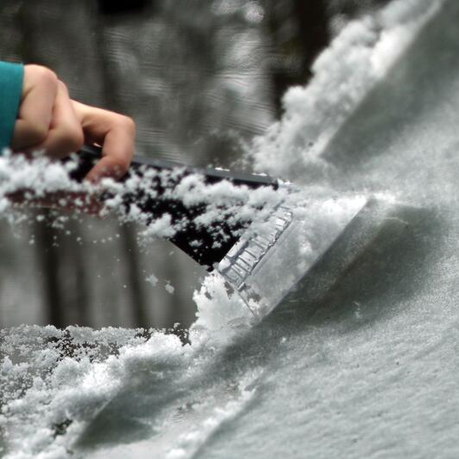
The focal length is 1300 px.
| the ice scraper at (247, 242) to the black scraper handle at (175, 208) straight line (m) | 0.050 |
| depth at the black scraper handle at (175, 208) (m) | 0.795 |
